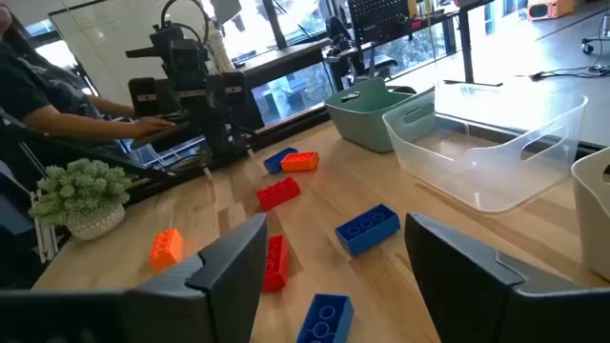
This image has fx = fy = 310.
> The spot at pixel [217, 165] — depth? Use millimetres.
The depth is 715 mm.
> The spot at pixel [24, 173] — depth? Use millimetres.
The depth is 610 mm.
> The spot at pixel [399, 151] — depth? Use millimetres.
The depth is 436 mm.
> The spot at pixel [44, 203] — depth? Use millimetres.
The depth is 520 mm.
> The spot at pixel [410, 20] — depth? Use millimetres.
The depth is 2650 mm.
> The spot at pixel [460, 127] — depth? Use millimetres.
The depth is 493 mm.
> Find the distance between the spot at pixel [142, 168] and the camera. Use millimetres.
Roughly 675 mm.
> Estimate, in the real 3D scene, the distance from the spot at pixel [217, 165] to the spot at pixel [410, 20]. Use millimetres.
The distance is about 2562 mm.
